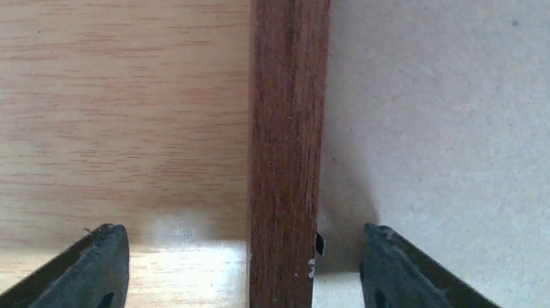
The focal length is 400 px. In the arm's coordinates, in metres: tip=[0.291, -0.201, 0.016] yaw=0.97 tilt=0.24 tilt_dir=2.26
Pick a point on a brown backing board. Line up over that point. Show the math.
Brown backing board: at (447, 71)
Where the gripper would land: (244, 247)
Offset right in the picture ≈ 0.046 m
Offset up in the picture ≈ 0.042 m
Picture right, in the arm's axes = (cos(yaw), sin(yaw)) = (cos(0.97), sin(0.97)) = (0.565, 0.825)
Picture up, in the arm's axes = (-sin(yaw), cos(yaw)) = (-0.825, 0.565)
Move = offset right · picture right + offset up · picture up = 0.046 · (0.565, 0.825) + 0.042 · (-0.825, 0.565) = (-0.009, 0.062) m
New position = tip + move = (0.291, -0.201) + (-0.009, 0.062) = (0.282, -0.139) m
Distance to move = √((-0.009)² + 0.062²) = 0.063 m
Already lined up (within 0.02 m)? 0.063 ≥ 0.02, so no
